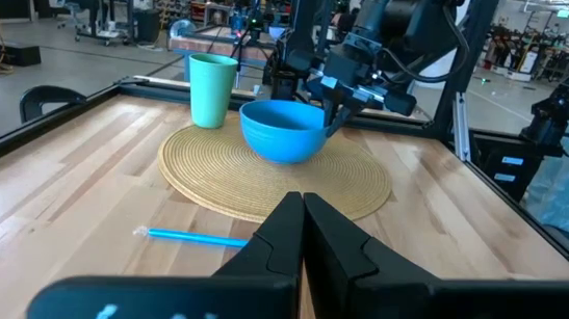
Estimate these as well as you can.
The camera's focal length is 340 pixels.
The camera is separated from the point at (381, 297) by 5 cm.
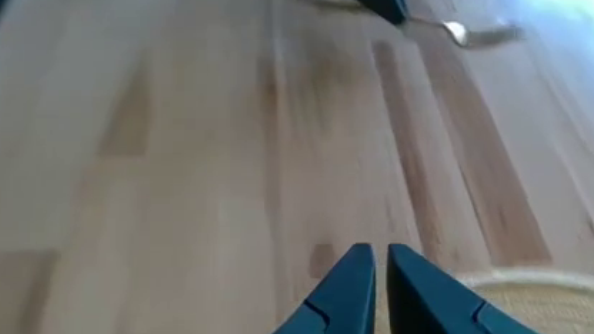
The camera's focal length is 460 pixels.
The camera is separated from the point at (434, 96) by 39 cm.
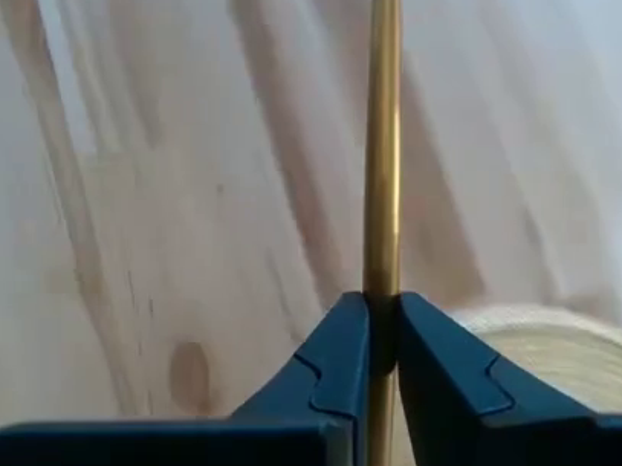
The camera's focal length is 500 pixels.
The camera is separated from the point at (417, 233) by 25 cm.
